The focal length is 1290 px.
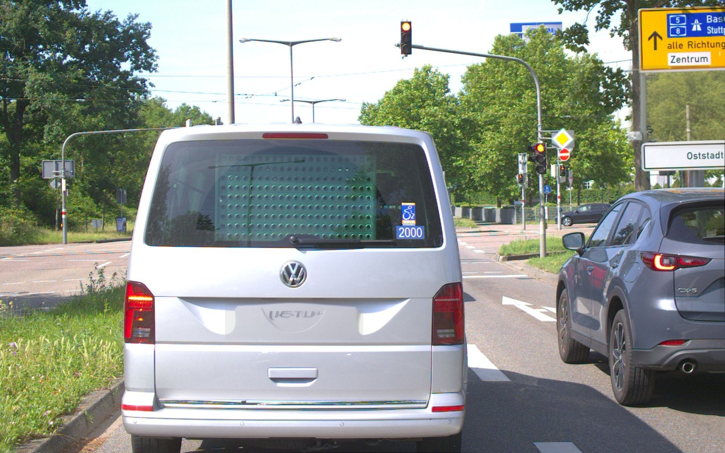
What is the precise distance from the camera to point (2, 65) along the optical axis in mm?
76304

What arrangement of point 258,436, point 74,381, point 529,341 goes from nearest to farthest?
point 258,436, point 74,381, point 529,341

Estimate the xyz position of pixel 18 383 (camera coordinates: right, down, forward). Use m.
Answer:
(-2.35, 1.10, 8.88)

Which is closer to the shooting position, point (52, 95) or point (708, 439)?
point (708, 439)

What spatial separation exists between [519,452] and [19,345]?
16.7 ft

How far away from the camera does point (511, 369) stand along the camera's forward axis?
12044mm

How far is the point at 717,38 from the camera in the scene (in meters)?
23.2

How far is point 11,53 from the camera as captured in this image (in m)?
76.3

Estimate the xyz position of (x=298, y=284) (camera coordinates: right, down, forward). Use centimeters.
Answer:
(-30, 30, 632)

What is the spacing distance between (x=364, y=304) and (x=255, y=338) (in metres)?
0.57

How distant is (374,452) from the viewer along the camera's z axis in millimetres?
6478

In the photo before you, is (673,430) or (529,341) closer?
(673,430)

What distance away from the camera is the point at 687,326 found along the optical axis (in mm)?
8867

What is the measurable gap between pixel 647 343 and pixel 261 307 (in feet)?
12.5

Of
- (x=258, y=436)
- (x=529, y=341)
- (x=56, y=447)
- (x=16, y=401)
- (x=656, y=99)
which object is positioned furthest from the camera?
(x=656, y=99)

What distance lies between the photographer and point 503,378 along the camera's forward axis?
1148cm

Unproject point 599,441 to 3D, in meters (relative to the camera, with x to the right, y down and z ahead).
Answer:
(1.56, 1.43, 8.44)

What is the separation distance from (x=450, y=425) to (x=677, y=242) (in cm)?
341

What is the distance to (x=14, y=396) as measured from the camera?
820 cm

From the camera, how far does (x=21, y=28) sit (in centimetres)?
7433

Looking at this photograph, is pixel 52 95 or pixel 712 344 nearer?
pixel 712 344

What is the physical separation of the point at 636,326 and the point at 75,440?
13.8 feet

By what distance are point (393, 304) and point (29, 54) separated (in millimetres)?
76923
